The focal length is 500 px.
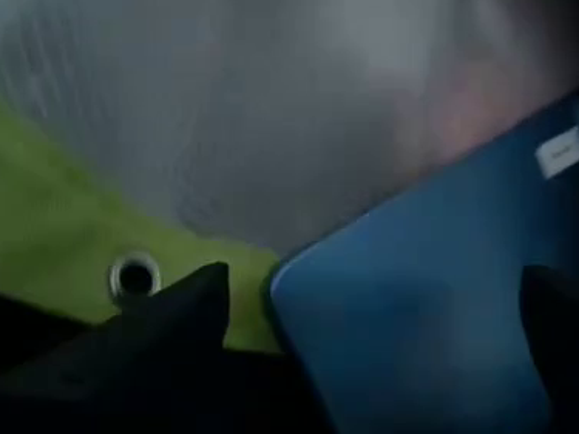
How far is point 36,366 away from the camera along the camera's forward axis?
6.6 centimetres

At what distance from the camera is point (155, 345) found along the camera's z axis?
0.241ft

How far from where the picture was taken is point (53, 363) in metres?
0.067

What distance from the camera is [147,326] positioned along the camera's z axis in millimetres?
77

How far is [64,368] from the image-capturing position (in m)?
0.065

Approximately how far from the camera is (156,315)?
81mm

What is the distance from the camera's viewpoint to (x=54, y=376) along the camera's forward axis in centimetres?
6.3

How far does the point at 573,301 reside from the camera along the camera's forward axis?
0.083 m
